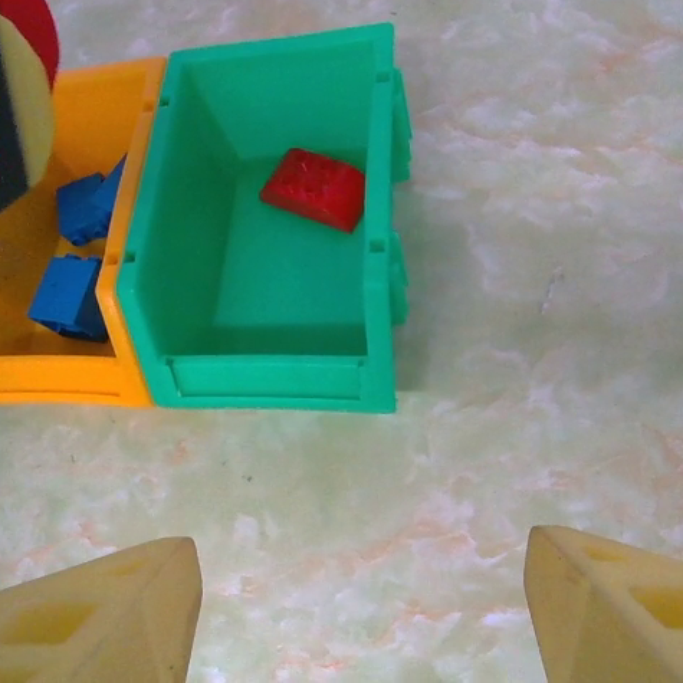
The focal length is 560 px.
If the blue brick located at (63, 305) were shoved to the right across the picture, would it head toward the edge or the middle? The middle.
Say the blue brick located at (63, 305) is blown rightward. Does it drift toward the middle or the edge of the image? The middle.
